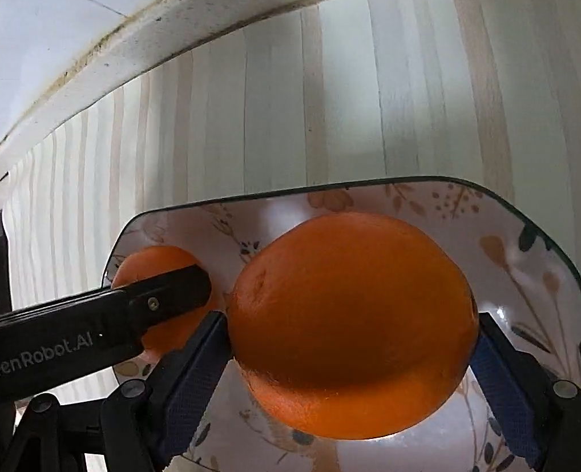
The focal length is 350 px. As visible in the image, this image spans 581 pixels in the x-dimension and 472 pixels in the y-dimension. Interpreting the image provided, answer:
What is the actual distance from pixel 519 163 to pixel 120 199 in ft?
0.865

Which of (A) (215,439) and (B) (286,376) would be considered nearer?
(B) (286,376)

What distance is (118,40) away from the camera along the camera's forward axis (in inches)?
7.74

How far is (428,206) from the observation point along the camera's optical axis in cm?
12.3

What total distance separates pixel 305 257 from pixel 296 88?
0.119 meters

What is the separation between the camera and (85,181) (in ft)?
0.928

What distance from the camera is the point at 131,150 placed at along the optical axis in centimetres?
24.5

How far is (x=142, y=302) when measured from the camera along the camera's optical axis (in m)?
0.139

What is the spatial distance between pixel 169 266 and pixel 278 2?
0.160 m

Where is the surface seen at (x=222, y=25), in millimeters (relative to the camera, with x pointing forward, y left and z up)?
(195, 48, 133)

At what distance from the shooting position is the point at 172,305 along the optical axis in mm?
158

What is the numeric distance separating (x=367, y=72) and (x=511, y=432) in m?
0.160

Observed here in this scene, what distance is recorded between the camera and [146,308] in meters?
0.140

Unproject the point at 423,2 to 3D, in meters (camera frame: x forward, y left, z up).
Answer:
(0.140, -0.063, 0.118)

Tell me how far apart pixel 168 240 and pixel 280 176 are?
7.2 centimetres

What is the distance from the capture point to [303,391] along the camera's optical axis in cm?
8.6

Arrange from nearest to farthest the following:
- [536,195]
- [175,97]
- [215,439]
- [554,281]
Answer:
[554,281], [536,195], [215,439], [175,97]

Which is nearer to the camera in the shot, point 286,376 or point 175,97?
point 286,376

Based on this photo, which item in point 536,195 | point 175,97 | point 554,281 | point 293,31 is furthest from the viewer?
point 175,97

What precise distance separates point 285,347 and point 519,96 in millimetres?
139

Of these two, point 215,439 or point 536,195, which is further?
point 215,439

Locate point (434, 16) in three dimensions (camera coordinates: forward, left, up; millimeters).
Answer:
(138, -67, 108)

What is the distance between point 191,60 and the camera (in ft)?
0.702
